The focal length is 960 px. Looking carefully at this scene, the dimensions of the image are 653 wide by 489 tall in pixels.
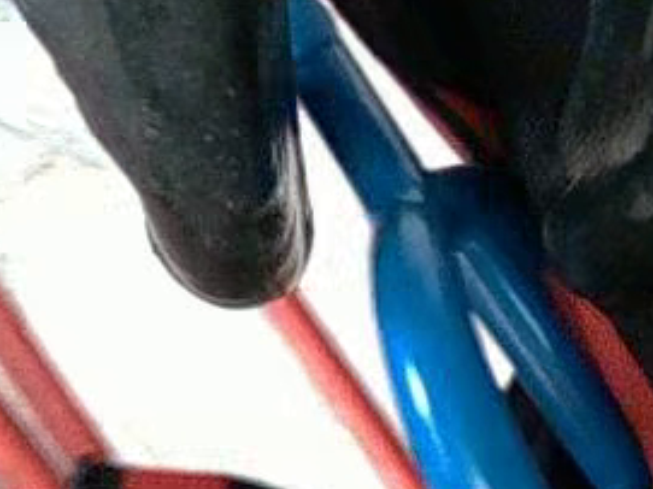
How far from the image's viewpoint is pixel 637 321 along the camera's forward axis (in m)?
0.091

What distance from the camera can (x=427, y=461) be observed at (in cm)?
9.0

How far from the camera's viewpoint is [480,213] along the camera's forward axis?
9.5 centimetres

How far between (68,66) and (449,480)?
0.160ft

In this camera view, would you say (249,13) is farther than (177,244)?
No

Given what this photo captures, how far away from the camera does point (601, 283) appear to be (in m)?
0.089

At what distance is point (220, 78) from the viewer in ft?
0.212

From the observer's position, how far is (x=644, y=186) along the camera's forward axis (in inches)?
2.99

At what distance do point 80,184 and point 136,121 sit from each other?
0.971 m

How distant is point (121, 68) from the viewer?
0.064 m

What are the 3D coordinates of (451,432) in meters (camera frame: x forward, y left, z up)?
(0.087, -0.012, -0.017)

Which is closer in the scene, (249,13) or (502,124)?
(249,13)

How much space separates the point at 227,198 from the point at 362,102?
1.32 inches

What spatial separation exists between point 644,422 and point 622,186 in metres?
0.027

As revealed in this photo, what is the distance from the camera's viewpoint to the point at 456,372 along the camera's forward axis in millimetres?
89

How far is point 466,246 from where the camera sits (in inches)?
3.71

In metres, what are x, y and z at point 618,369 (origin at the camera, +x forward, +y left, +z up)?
(0.094, -0.029, -0.012)

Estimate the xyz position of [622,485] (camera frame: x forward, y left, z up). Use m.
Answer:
(0.089, -0.029, -0.023)
